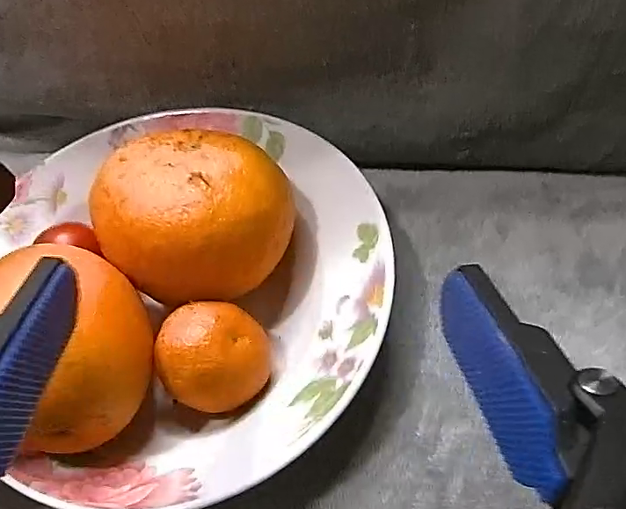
Input: What's the distance to the floral plate at pixel (340, 317) from the camera position?
Output: Roughly 18 cm.
Input: Is point (375, 113) less than 30 cm away from where the picture was taken?
Output: Yes.
Input: Pick the farther one: point (550, 142) or the mandarin at pixel (213, 354).
Output: Point (550, 142).
Input: does point (355, 466) sit closer to the lens than point (437, 276) does
Output: Yes.
